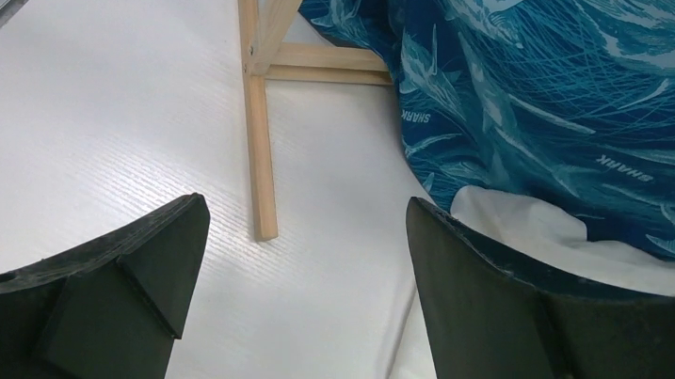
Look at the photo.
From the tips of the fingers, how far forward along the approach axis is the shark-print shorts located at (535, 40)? Approximately 98 mm.
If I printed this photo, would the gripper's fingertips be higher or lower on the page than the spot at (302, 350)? Higher.
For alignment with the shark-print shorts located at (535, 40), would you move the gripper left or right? Right.
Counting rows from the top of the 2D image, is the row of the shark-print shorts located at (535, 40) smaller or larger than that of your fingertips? Smaller.
